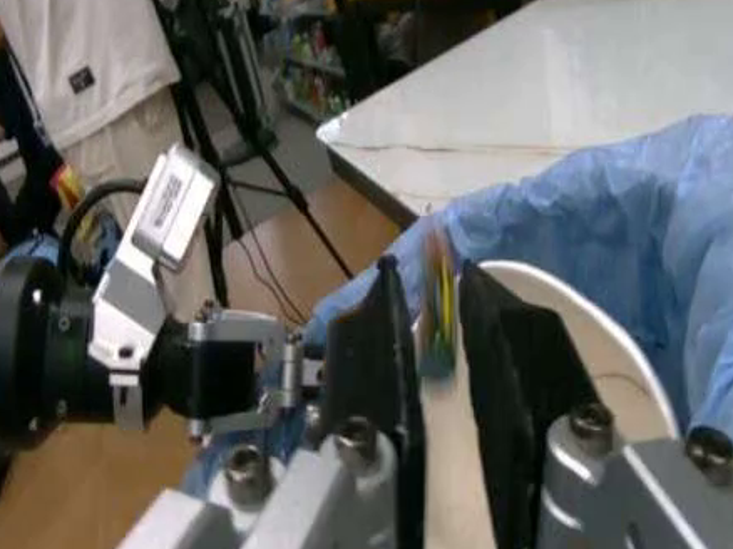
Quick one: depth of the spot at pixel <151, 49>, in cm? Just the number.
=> 116.0
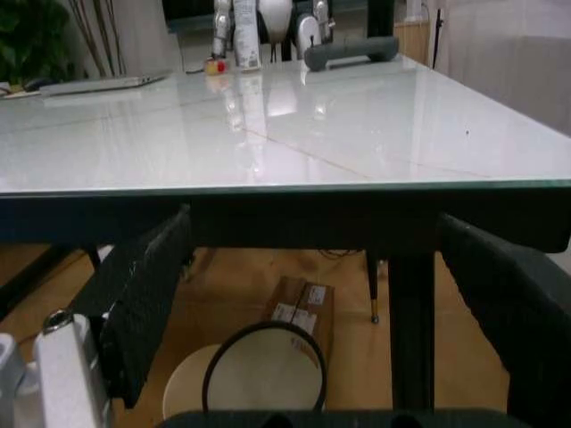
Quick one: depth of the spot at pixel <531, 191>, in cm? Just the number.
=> 18.0
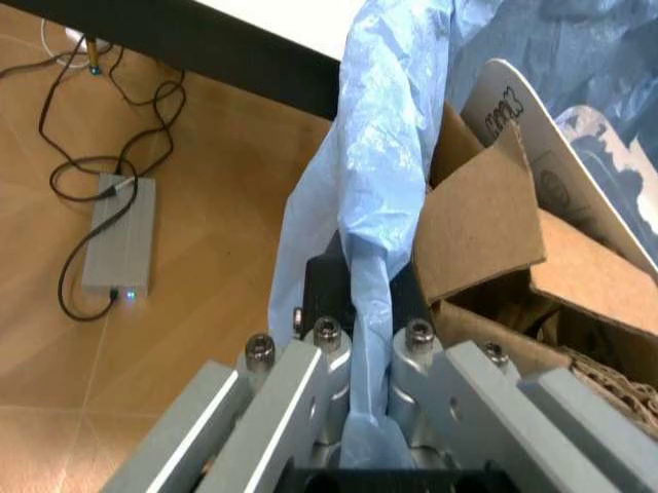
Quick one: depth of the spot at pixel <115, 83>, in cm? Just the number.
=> 104.6
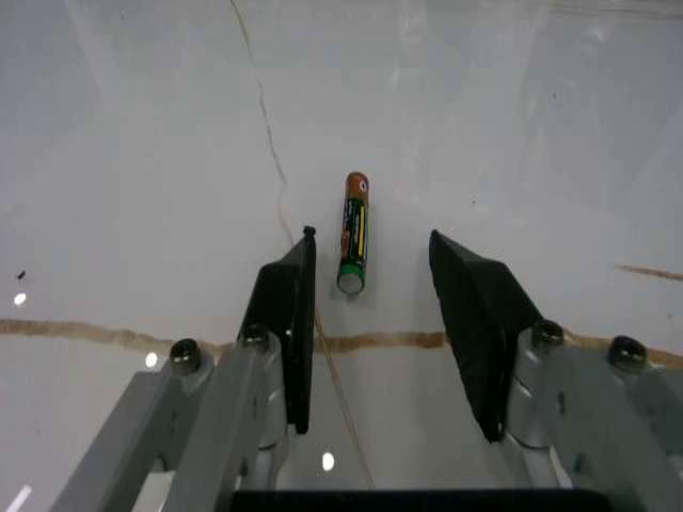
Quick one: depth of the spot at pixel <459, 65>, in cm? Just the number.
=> 20.2
